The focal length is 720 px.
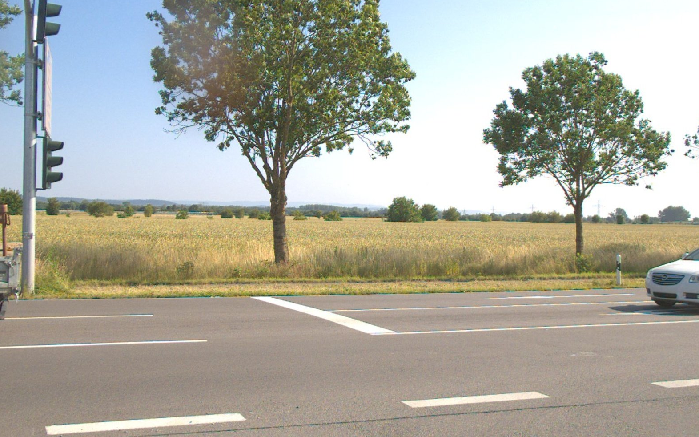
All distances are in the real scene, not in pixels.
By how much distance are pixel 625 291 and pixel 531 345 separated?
1227 centimetres

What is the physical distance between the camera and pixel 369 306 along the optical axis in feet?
49.4

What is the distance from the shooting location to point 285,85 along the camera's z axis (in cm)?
2587

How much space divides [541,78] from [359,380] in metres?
29.1

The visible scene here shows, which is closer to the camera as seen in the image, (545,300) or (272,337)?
(272,337)

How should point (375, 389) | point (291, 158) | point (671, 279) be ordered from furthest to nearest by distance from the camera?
point (291, 158) → point (671, 279) → point (375, 389)

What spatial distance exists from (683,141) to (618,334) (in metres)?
31.6

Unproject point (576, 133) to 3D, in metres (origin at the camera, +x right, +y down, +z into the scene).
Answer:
(10.67, -3.80, 34.08)

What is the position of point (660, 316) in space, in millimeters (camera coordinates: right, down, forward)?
(6018, 1808, 14016)

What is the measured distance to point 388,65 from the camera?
2798 centimetres

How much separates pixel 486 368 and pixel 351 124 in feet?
63.5

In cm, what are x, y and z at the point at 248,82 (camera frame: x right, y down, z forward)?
(-373, -480, 2646)

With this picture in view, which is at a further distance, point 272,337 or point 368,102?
point 368,102

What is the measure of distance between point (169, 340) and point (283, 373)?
2.84m

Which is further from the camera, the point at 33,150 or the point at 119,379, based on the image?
the point at 33,150

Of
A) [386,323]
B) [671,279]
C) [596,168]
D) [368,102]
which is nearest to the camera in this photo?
[386,323]

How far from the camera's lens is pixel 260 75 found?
23.1m

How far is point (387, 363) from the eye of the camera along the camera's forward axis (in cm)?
843

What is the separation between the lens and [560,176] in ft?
116

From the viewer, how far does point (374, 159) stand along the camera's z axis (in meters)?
28.5

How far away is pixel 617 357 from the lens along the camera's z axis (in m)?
9.24

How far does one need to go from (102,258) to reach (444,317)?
63.2 ft

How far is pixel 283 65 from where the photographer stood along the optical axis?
2494 cm
